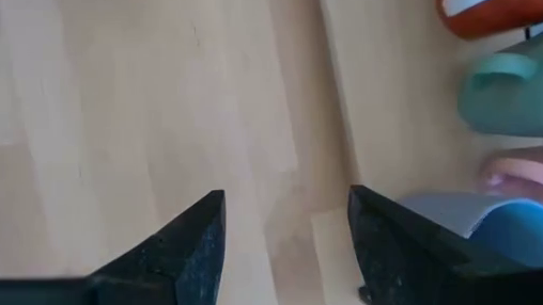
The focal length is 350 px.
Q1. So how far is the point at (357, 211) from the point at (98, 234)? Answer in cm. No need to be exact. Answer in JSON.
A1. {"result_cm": 27}

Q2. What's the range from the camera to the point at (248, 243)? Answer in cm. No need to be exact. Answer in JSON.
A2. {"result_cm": 33}

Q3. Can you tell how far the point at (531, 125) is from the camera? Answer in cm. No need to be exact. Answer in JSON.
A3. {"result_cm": 27}

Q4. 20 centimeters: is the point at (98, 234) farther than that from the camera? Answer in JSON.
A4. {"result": true}

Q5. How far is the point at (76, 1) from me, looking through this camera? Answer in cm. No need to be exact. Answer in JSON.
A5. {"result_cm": 30}

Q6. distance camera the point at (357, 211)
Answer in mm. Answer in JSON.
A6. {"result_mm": 99}

